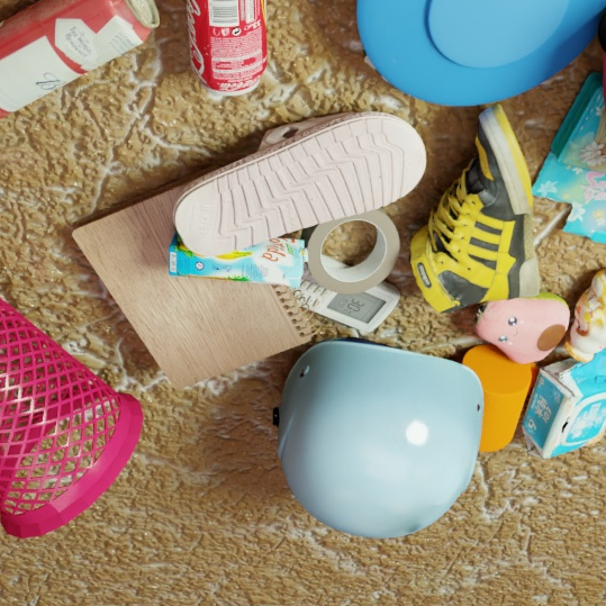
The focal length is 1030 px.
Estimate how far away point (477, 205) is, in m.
0.939
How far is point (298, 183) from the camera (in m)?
0.912
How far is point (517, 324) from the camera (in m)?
1.083
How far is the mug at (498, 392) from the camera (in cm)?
117.0
